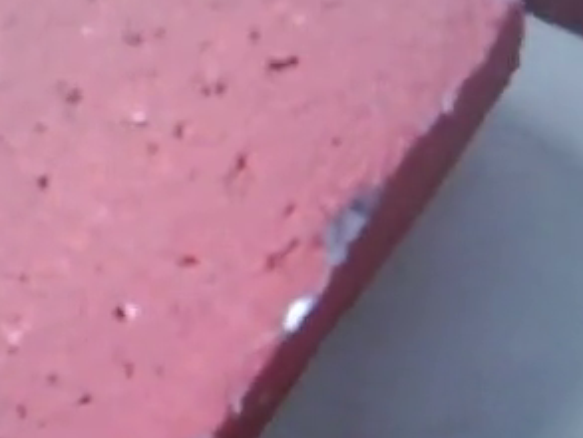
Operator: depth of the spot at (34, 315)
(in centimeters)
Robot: Roughly 10.5 cm.
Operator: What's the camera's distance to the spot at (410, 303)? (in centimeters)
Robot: Roughly 16.3 cm.
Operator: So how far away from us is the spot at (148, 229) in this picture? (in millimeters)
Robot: Roughly 105 mm.
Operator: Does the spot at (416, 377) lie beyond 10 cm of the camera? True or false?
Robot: True.
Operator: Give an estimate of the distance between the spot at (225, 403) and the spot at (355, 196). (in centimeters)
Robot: Roughly 2.5 cm.
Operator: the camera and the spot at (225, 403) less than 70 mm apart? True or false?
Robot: False.
